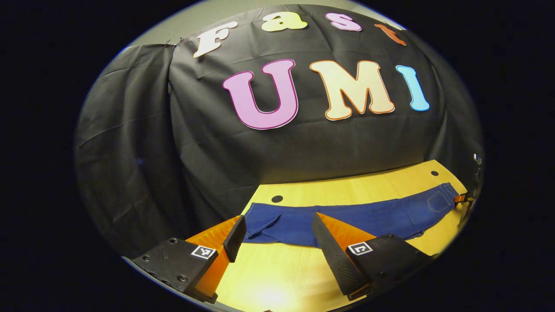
Estimate depth: the spot at pixel (359, 224).
a. 15.2 cm
b. 22.5 cm
c. 33.3 cm

c

Is the distance from the camera to the spot at pixel (349, 120) greater than the distance to the spot at pixel (210, 125)?
a. No
b. Yes

a

If I'm looking through this camera, how far away is the spot at pixel (330, 190)?
a. 55.9 cm
b. 28.2 cm

a

